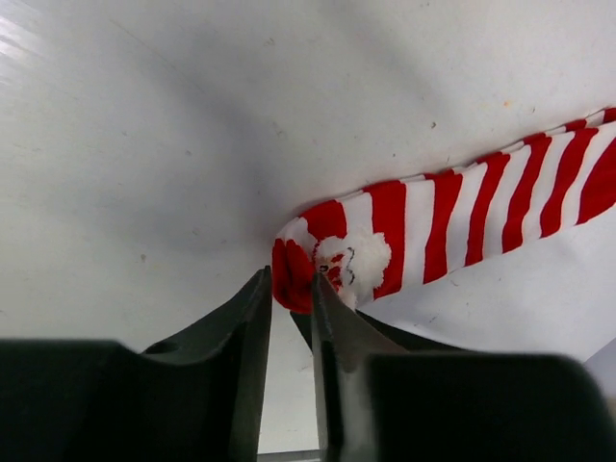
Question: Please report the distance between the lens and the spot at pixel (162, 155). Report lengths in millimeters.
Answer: 135 mm

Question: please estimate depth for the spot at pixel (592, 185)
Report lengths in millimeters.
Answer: 240 mm

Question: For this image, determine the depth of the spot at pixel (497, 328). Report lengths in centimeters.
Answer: 35.6 cm

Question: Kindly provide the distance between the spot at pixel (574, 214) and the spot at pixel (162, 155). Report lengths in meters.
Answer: 0.263 m

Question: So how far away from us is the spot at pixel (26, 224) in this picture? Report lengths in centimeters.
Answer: 13.2 cm

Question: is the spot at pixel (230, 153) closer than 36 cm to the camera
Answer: Yep

